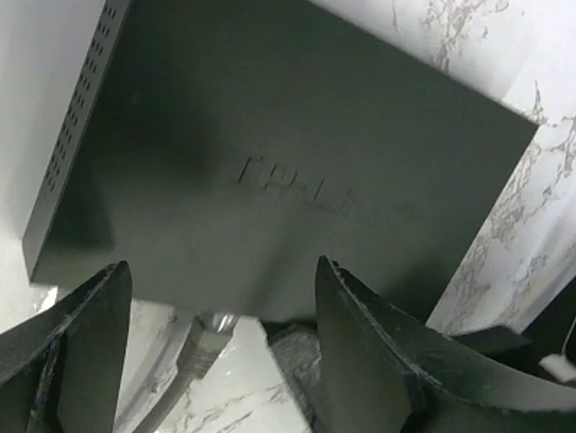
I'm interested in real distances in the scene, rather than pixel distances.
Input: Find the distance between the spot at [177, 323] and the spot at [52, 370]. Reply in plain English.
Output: Straight line: 0.131 meters.
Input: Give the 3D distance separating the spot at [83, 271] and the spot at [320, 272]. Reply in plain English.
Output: Straight line: 0.067 meters.
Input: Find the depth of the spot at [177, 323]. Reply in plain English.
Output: Depth: 0.210 meters.
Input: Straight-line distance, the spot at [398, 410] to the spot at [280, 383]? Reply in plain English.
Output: I get 0.179 meters.
